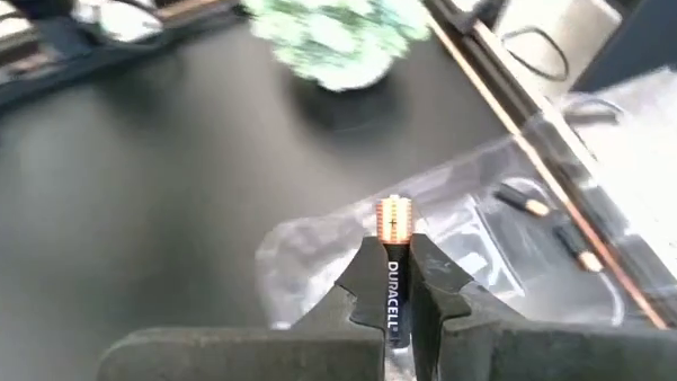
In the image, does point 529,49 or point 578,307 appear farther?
point 529,49

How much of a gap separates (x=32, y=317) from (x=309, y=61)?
1.057 ft

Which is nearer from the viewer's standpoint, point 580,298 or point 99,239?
point 580,298

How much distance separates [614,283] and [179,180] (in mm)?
392

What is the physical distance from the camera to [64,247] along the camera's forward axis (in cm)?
33.7

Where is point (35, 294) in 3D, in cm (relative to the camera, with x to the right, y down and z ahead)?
(-26.4, 9.1, 32.2)

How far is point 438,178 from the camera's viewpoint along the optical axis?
0.336 metres

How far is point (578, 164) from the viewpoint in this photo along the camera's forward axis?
0.312m

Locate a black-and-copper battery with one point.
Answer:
(392, 258)

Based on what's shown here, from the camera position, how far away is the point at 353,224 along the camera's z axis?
32.5 cm

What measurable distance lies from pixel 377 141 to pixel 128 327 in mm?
272

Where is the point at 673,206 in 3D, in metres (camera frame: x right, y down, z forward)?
(1.111, 0.054, 1.169)

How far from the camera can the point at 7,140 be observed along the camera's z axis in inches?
15.25

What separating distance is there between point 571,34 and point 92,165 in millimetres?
1613

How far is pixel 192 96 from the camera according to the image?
0.394 metres

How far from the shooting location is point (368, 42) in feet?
1.001

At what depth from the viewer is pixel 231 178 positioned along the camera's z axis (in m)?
0.352

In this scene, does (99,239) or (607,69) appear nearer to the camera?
(99,239)
